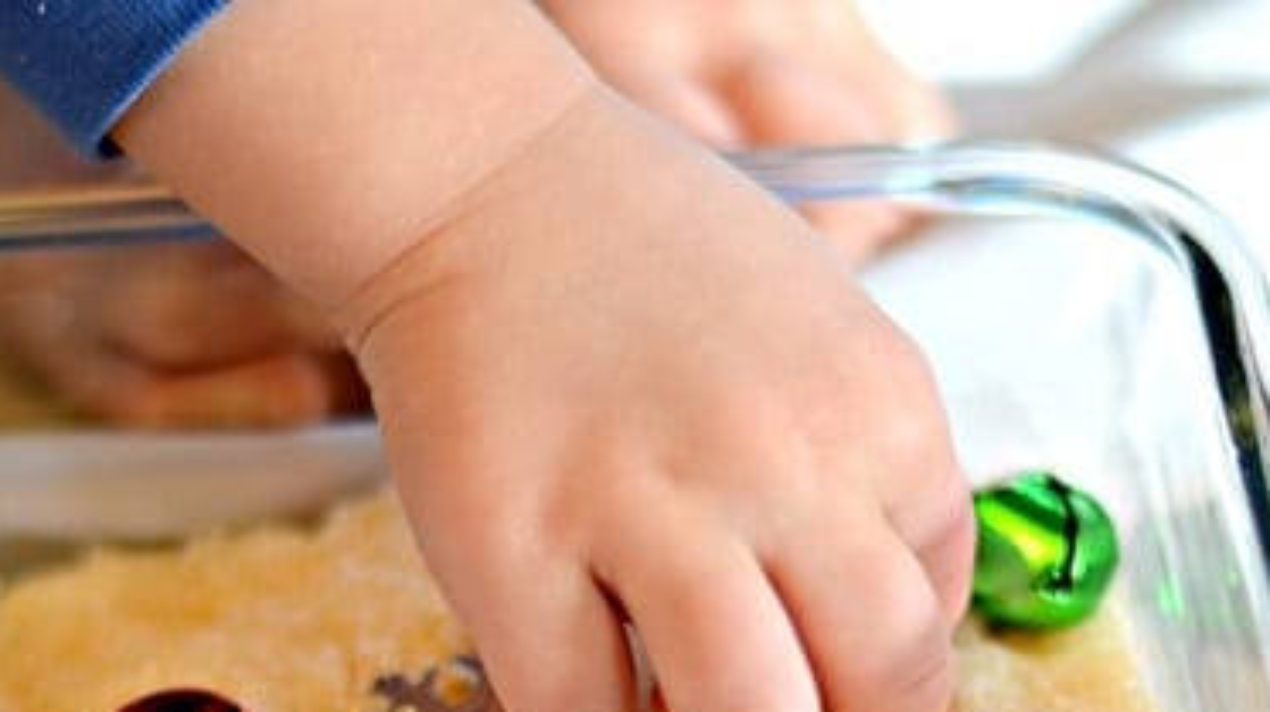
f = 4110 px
**With the gripper opened to 4 cm, will the green jingle bell at (1040,553) fit between the fingers?**
Yes.

